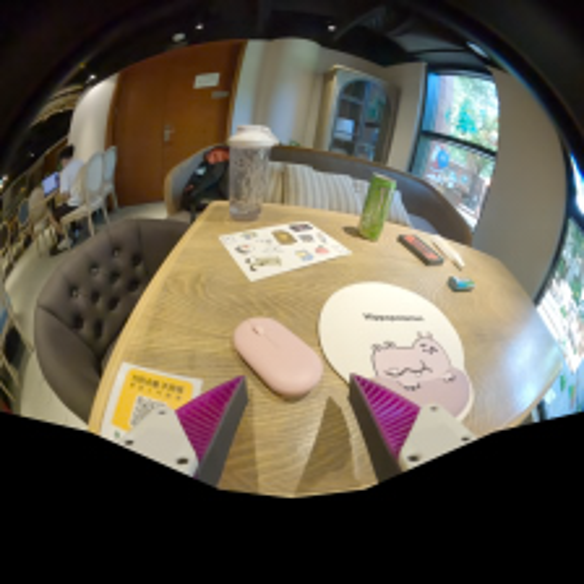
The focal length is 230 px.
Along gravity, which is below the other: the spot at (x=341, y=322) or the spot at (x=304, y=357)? The spot at (x=341, y=322) is lower.
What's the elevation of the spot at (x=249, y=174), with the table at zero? Its height is 4 inches.
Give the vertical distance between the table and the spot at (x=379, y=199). It's 4 inches up.
